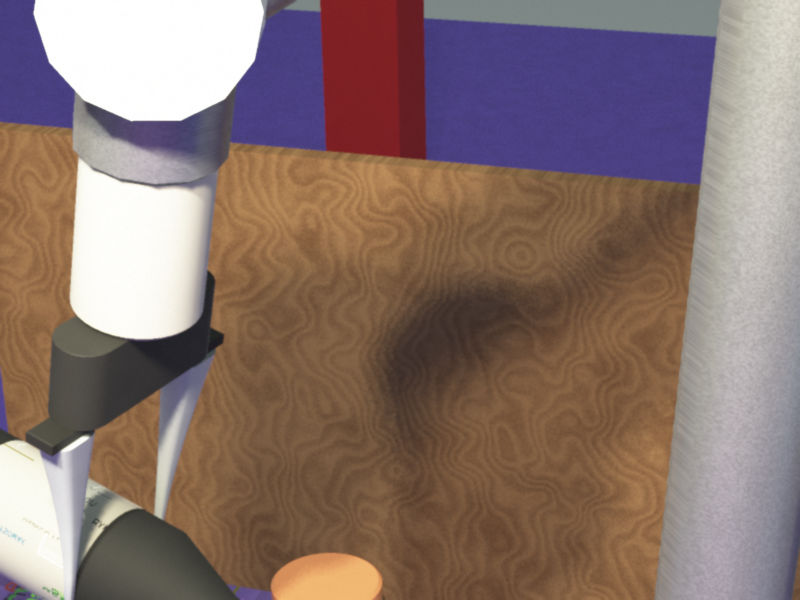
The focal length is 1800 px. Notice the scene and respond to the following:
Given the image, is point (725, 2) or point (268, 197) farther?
point (268, 197)

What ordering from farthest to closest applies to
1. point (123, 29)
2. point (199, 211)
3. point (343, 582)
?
1. point (343, 582)
2. point (199, 211)
3. point (123, 29)

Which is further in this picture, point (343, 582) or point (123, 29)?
point (343, 582)

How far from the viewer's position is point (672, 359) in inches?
57.79

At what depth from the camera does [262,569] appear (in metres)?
1.690

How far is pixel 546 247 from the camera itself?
4.814 feet

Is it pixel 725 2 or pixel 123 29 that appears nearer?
pixel 123 29

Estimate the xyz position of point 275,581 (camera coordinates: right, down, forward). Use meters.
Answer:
(-0.074, 0.168, 1.074)

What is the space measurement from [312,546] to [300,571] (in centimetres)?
58.0

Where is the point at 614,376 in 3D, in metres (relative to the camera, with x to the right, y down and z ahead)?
(0.178, 0.063, 1.491)

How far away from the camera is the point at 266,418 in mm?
1623

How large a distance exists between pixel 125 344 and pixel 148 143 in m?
0.097

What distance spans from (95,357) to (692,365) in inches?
10.23

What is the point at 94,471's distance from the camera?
5.617ft

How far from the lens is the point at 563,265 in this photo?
1468 mm

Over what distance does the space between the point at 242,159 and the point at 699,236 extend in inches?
31.69

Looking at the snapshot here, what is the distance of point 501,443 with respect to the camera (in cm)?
155.1

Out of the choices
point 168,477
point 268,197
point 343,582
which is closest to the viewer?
point 168,477

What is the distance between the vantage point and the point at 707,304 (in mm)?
775

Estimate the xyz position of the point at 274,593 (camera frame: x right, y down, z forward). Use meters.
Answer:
(-0.074, 0.174, 1.064)

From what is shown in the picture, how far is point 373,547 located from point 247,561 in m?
0.133

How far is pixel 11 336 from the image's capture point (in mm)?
1684

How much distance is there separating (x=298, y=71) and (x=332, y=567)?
4.177 m
